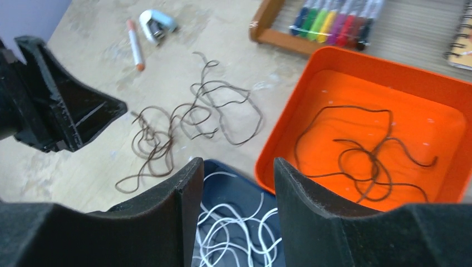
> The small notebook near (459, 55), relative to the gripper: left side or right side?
Looks like right.
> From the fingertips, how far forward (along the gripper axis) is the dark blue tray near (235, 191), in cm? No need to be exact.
Estimated 7 centimeters.
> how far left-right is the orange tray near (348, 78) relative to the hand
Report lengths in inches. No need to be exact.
Roughly 6 inches right for the orange tray near (348, 78).
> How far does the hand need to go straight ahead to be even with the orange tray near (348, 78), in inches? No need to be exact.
Around 7 inches to go.
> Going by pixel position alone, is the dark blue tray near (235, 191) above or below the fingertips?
The dark blue tray near (235, 191) appears below the fingertips in the photo.
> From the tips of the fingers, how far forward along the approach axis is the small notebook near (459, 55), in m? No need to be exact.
About 0.15 meters.
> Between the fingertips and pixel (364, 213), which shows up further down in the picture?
Pixel (364, 213) is further down in the picture.
